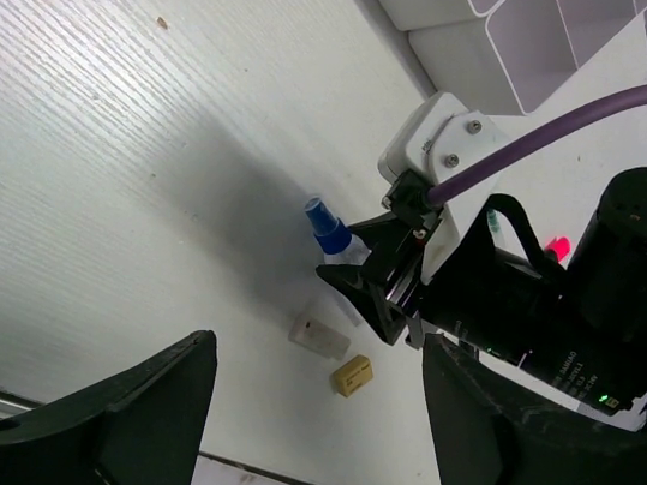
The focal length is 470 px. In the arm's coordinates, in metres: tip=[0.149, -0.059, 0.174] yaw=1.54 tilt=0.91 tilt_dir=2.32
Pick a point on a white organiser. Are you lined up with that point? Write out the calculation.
White organiser: at (552, 41)
Spot straight below the gripper: (130, 255)
Offset right in the picture ~ 0.295 m
Offset up in the picture ~ 0.135 m
Picture right, in the arm's axes = (cos(yaw), sin(yaw)) = (cos(1.54), sin(1.54)) = (0.031, 1.000)
Picture up, in the arm's axes = (-sin(yaw), cos(yaw)) = (-1.000, 0.031)
Move = offset right * picture right + offset up * picture up = 0.295 * (0.031, 1.000) + 0.135 * (-1.000, 0.031) = (-0.126, 0.299) m
Target = tip + move = (0.149, -0.059) + (-0.126, 0.299) = (0.023, 0.240) m
Length of the move = sqrt((-0.126)**2 + 0.299**2) = 0.324 m
Lined up (within 0.02 m)? 0.324 >= 0.02, so no
